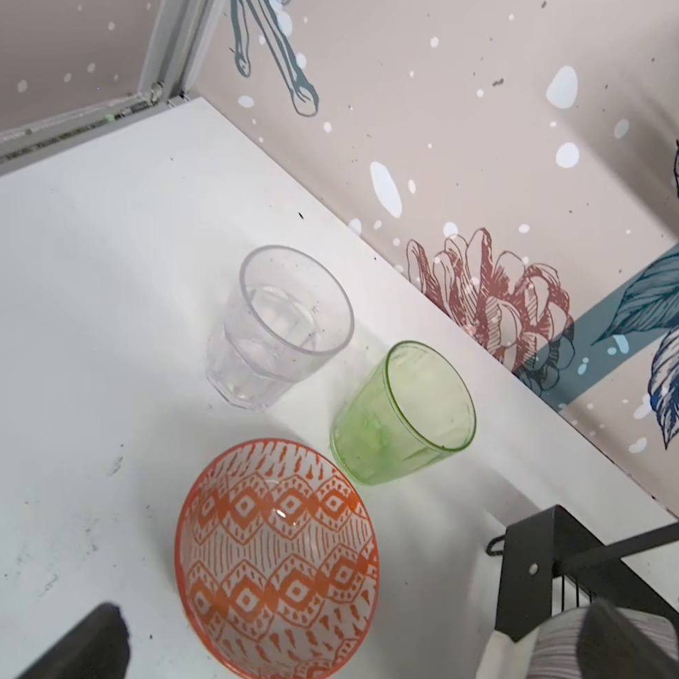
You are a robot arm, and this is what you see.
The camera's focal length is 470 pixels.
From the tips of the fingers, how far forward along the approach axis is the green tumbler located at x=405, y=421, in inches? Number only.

7.5

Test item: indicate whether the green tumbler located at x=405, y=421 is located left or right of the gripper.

right

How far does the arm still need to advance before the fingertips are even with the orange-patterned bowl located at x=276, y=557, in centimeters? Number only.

14.7

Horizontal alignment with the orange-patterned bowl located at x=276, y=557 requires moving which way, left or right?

left

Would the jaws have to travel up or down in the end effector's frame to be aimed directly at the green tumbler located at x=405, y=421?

down

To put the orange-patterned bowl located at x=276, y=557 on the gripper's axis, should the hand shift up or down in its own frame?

down

